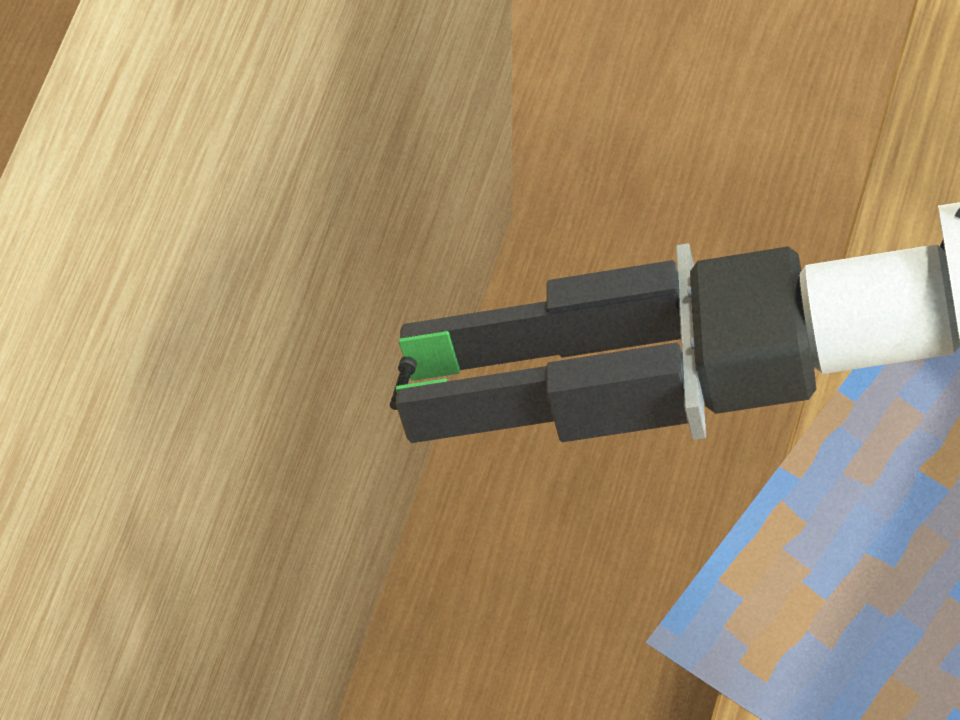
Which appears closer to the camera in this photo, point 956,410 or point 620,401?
point 620,401

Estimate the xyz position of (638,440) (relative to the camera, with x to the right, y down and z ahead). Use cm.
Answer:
(12.6, 6.4, 227.6)

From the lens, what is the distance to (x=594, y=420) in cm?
120.6

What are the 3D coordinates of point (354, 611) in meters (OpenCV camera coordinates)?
(-0.093, 0.187, 2.120)

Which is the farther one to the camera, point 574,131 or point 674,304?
point 574,131

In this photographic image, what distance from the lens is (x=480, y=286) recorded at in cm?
230.6

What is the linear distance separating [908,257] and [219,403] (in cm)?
46.8

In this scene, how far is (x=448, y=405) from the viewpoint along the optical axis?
3.992ft

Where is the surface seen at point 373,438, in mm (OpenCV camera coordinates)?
(-75, 55, 2012)

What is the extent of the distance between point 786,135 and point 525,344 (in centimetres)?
119.8

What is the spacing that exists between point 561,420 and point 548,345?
0.055 m

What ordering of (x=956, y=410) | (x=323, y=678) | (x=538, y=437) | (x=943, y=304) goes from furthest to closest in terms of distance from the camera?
(x=538, y=437) → (x=323, y=678) → (x=956, y=410) → (x=943, y=304)

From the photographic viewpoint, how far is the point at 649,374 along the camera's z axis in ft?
3.907

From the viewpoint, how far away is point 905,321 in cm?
118.8

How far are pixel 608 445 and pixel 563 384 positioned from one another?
1.080 m

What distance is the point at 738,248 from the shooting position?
2359 mm

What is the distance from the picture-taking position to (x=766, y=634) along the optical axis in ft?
4.968

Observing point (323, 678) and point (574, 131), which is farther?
point (574, 131)

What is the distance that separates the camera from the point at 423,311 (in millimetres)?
2077

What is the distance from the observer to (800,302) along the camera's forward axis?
120.6cm

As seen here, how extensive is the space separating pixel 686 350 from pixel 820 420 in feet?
1.258

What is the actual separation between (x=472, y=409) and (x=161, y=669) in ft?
1.348

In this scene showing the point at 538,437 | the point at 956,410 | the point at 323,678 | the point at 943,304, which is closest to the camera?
the point at 943,304
